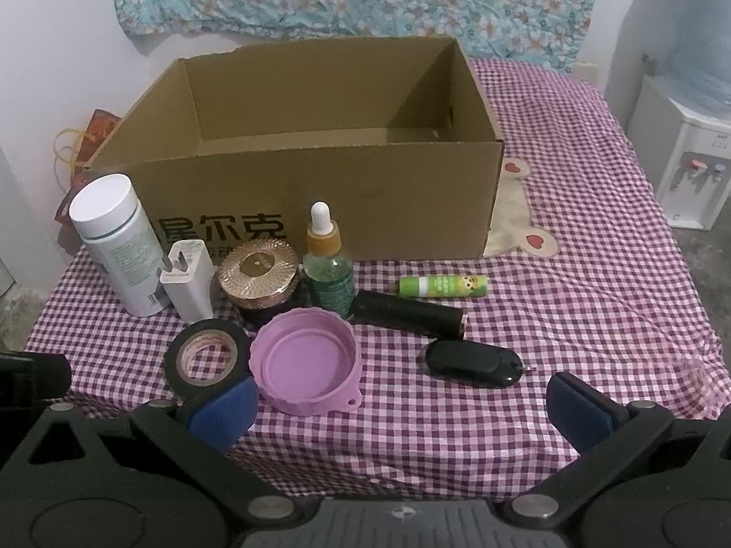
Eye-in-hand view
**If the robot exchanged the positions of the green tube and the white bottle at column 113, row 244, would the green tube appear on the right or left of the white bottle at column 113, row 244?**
left

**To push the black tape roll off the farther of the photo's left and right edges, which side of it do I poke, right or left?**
left

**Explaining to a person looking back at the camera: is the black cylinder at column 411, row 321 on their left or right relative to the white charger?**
left

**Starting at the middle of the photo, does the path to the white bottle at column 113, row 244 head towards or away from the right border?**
away from

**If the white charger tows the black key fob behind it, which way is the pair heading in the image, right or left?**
left

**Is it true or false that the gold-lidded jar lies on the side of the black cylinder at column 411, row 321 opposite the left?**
false

